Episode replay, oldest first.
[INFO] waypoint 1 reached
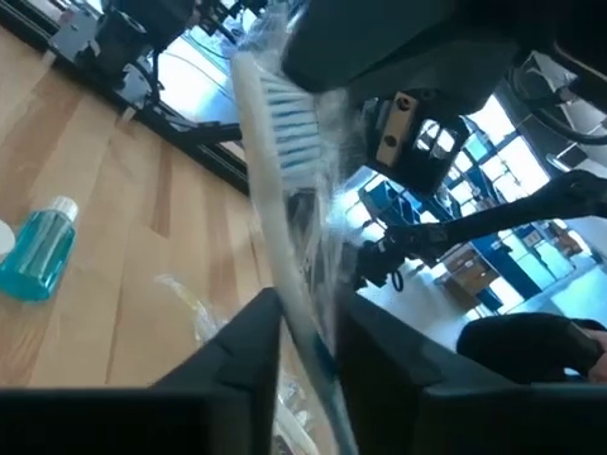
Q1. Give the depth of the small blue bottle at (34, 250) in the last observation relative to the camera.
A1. About 25 cm

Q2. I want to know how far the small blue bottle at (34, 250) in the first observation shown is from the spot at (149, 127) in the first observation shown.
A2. About 34 cm

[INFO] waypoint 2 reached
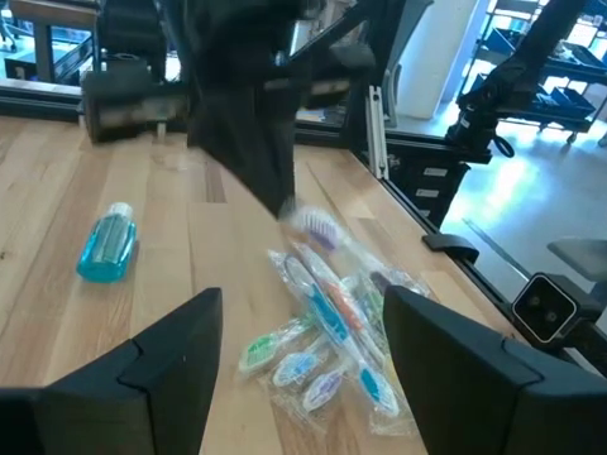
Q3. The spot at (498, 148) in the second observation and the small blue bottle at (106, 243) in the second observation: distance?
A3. About 72 cm

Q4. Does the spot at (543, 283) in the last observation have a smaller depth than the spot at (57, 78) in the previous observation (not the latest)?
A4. Yes

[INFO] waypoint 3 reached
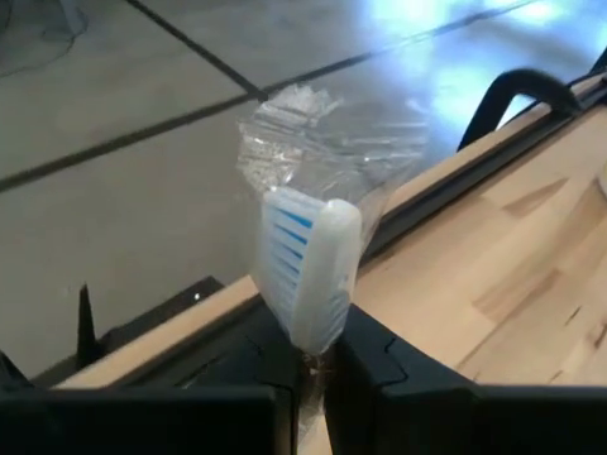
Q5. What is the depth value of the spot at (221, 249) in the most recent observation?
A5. About 145 cm

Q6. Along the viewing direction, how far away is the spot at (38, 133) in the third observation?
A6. About 178 cm

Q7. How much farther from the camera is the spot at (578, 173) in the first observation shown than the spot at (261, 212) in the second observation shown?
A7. 21 cm

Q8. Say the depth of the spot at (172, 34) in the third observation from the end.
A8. About 49 cm

